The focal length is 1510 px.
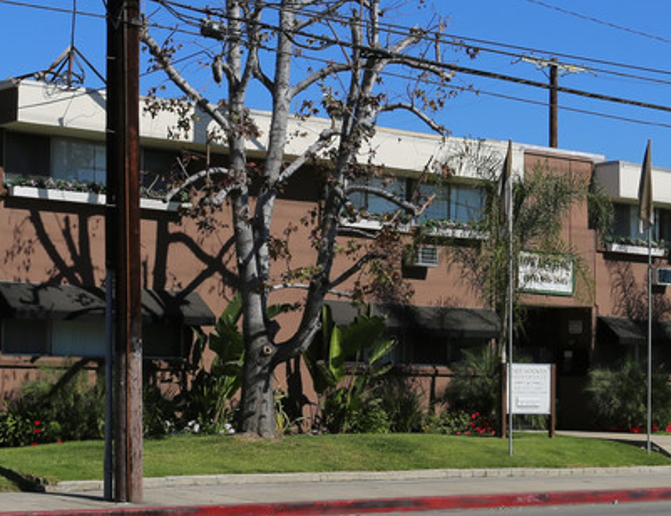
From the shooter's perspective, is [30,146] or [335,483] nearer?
[335,483]

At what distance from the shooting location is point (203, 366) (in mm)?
31846

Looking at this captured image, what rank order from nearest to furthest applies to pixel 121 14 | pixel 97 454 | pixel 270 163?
pixel 121 14
pixel 97 454
pixel 270 163

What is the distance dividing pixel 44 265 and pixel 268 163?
487 cm

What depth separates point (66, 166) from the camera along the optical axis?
99.8ft

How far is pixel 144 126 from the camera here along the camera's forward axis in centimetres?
3076

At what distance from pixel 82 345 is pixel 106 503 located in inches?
417

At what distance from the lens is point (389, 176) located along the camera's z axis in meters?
33.7

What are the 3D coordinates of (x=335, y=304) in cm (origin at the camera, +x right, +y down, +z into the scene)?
(0, 104, 3413)

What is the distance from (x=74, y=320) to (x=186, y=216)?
3403 mm

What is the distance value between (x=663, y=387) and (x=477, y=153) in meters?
8.50

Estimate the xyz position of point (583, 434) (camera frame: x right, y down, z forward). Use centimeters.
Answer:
(606, 432, 3673)

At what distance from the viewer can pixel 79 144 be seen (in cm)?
3062

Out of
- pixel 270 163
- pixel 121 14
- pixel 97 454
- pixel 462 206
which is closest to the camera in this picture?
pixel 121 14

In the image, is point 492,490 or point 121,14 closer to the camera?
point 121,14

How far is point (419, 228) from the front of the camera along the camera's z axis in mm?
32071

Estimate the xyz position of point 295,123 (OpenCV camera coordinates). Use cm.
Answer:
(-85, -285, 3225)

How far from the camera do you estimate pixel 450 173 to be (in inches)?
1305

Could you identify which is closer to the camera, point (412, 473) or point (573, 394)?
point (412, 473)

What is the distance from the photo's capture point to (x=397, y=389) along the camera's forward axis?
3466 cm

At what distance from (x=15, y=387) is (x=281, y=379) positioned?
6.16m

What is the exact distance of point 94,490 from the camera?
21.8 m

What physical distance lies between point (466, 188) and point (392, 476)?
12.0 meters
